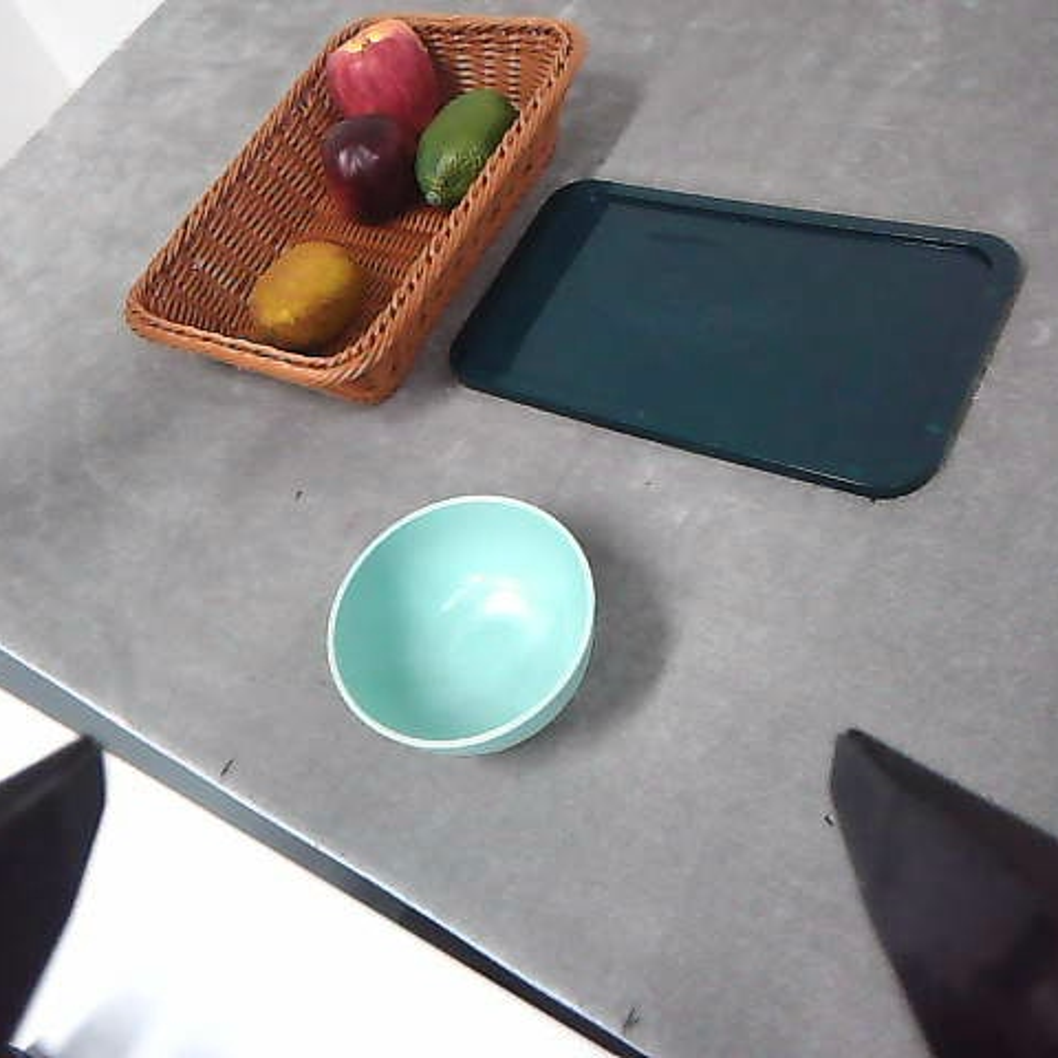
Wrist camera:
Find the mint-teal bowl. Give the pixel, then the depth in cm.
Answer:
(461,624), 48 cm
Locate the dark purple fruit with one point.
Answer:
(373,162)
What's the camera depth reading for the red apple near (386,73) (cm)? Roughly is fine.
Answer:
62
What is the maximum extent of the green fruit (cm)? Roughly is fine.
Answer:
8
